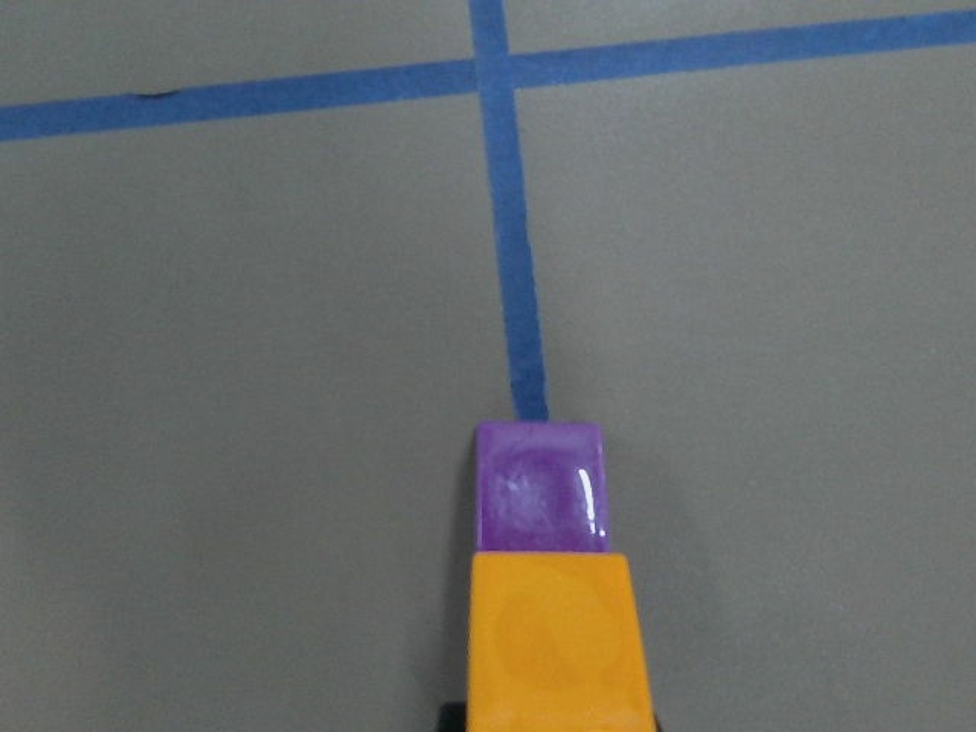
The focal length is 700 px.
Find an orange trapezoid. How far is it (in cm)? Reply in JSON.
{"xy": [560, 639], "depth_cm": 13.7}
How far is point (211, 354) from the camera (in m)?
0.197
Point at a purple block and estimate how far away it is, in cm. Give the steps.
Position in the image: (540, 484)
Opposite edges: (476, 488), (606, 488)
Size in pixels = 606 - 476 = 130 px
True size ≈ 3.2 cm
Distance = focal length · true size / size in pixels = 700 · 3.2 / 130 = 17.2 cm
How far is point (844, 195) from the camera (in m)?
0.202
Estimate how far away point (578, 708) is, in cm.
12.9
